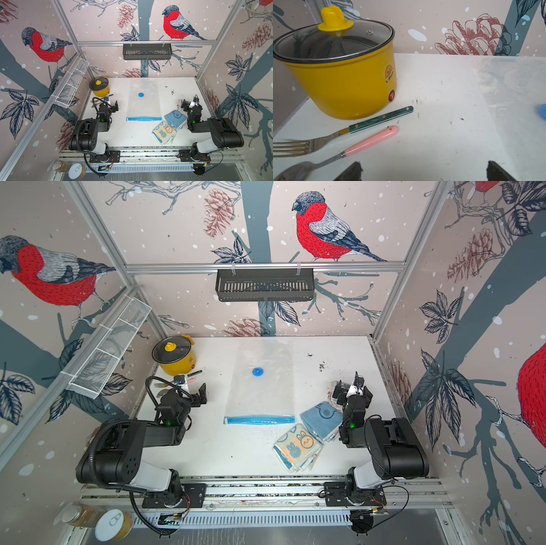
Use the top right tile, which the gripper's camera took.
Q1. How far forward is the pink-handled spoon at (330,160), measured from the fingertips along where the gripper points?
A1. Around 6.4 cm.

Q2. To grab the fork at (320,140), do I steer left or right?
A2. Left.

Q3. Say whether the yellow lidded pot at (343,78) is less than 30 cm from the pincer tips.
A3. Yes.

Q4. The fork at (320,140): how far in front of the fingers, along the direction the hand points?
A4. Around 9.2 cm.

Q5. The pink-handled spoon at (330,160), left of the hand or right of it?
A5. Left.

